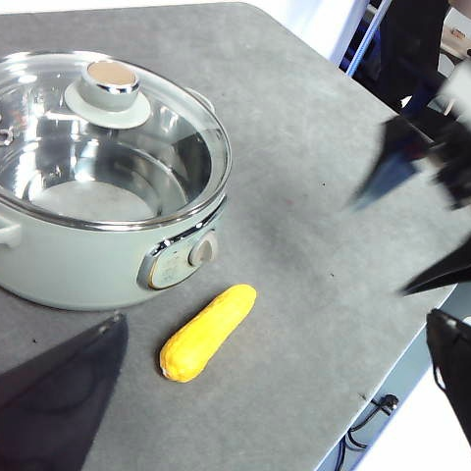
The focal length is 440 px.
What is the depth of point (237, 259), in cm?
54.8
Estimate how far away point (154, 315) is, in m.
0.46
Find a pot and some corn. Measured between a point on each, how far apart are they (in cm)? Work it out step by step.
Pot: pixel (66, 266), depth ≈ 35.9 cm
Corn: pixel (207, 333), depth ≈ 42.9 cm
Gap in the image plane ≈ 12.3 cm
Depth gap = 42.9 − 35.9 = 7.0 cm
Distance = √(gap in the image plane² + depth gap²) = √(12.3² + 7.0²) = 14.2 cm
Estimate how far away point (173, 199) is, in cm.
51.9
